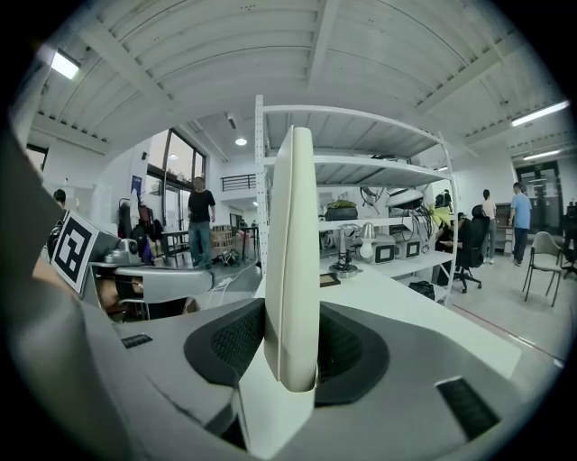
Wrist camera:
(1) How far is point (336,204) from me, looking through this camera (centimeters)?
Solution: Roughly 114.1 cm from the viewpoint.
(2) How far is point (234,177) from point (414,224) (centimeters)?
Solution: Somewhere around 663.7 cm.
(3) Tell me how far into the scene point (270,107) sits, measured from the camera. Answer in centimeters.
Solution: Looks like 73.6 cm.
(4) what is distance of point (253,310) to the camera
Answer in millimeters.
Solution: It's roughly 85 mm from the lens.
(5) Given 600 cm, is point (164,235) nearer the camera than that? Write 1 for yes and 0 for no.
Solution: 1
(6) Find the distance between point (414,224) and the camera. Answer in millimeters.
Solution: Its depth is about 806 mm.
